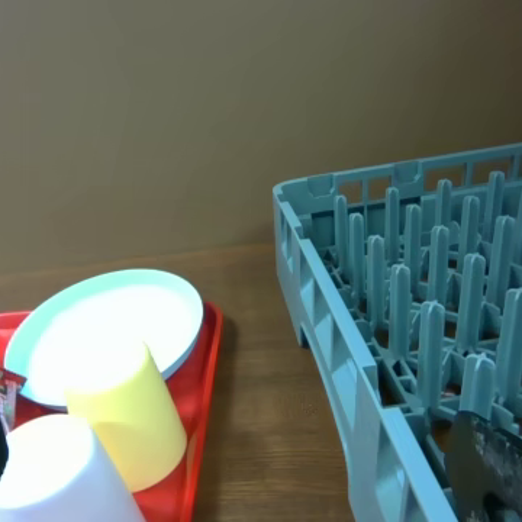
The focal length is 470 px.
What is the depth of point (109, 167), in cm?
59.0
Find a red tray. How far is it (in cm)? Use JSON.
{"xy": [166, 500], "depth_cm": 29.2}
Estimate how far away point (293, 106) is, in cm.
54.9
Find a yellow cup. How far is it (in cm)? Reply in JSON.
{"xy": [118, 396], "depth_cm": 27.7}
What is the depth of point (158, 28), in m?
0.52
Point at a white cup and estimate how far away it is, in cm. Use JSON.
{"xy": [60, 485], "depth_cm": 21.5}
